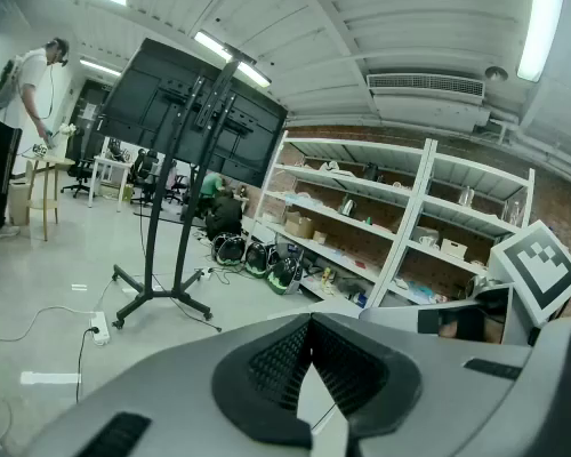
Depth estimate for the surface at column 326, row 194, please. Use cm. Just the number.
264.1
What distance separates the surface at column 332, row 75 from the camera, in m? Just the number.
1.894
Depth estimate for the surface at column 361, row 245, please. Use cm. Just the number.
216.7
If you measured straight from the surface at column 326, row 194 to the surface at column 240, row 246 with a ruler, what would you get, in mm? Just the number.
1521
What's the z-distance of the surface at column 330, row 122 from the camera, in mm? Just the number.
2684
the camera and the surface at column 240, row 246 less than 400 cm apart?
yep
